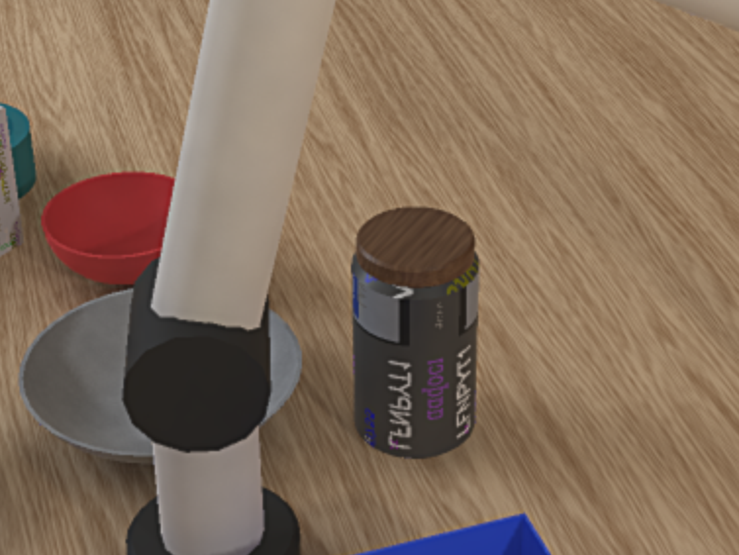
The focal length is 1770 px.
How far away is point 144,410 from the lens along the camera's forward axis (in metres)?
0.95

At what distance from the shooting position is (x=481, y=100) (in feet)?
5.13

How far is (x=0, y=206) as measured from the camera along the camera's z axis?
1345 millimetres

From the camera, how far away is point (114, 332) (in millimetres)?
1248

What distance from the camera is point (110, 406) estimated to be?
1202 millimetres

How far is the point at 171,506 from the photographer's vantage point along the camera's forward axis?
1013 millimetres

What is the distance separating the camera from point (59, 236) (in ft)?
4.41

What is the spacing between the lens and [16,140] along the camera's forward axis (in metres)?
1.42

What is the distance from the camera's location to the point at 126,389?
93.7cm
